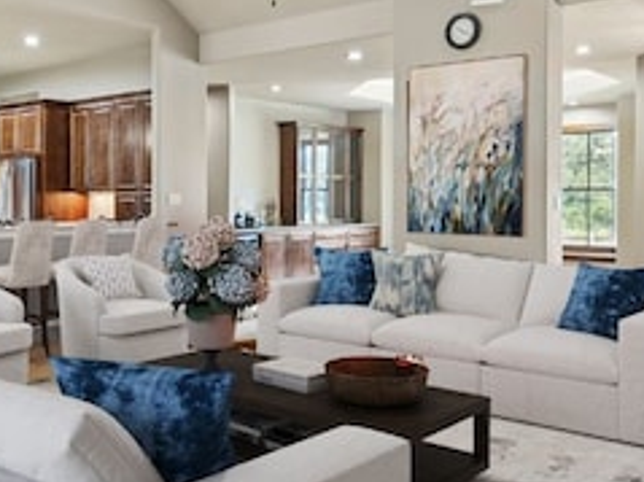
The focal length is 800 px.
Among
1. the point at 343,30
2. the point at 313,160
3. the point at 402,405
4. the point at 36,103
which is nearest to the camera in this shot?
the point at 402,405

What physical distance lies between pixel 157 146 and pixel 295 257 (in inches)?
98.2

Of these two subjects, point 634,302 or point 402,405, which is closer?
point 402,405

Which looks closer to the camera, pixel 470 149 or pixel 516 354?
pixel 516 354

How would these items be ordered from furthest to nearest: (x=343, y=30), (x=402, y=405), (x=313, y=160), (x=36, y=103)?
(x=313, y=160)
(x=36, y=103)
(x=343, y=30)
(x=402, y=405)

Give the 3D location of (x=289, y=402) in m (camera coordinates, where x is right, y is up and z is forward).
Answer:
(-0.15, -0.66, 3.34)

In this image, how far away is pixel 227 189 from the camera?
9.55 m

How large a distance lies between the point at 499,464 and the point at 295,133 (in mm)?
7974

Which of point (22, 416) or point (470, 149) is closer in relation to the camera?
point (22, 416)

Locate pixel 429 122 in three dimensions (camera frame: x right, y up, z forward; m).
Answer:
(0.78, 0.91, 6.20)

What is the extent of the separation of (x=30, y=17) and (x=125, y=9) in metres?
0.87

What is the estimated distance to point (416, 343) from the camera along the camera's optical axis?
475 cm

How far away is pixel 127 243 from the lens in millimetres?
7588

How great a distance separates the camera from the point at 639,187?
7.84 m

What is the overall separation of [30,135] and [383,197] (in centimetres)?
516

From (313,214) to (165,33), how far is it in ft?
14.8

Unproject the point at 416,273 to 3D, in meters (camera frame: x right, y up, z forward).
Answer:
(0.58, -0.20, 5.30)

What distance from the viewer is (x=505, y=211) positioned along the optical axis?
5874 millimetres

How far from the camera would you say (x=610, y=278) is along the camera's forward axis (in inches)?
180

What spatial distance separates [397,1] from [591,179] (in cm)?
621

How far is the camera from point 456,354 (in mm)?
4646

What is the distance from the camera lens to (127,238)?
7.57m

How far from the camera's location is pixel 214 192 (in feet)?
31.2
